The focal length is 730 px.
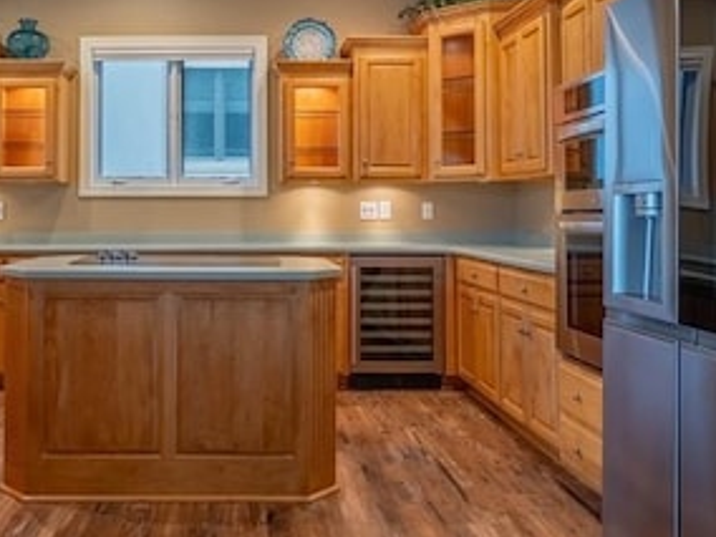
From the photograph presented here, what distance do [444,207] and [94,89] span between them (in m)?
2.71

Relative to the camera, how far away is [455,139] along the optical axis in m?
5.00

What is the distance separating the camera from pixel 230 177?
17.4ft

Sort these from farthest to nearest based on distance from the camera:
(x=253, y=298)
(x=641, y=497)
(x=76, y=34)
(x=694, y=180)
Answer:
1. (x=76, y=34)
2. (x=253, y=298)
3. (x=641, y=497)
4. (x=694, y=180)

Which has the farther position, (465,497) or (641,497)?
(465,497)

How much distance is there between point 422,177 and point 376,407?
5.26 ft

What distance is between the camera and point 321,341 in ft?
9.82

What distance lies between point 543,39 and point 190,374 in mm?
2662

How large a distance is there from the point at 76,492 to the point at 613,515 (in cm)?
190

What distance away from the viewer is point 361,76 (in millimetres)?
5011

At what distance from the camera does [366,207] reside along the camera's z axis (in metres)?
5.44

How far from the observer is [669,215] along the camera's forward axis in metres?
1.95

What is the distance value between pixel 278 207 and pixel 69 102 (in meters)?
1.71

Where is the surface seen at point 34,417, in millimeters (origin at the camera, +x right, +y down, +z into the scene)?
(-1281, 584, 2788)

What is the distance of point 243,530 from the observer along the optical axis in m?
2.72

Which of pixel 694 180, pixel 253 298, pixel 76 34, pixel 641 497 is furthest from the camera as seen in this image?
pixel 76 34

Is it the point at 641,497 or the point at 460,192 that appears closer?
the point at 641,497

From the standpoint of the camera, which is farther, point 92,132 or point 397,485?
point 92,132

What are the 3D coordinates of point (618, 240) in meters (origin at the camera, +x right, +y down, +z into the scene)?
(0.72, -0.09, 2.23)

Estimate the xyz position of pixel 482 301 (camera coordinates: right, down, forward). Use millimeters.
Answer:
(678, 167, 4419)

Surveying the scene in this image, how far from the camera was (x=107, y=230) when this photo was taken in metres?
5.17

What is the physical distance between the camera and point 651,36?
1.98 m

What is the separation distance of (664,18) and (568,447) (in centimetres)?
195
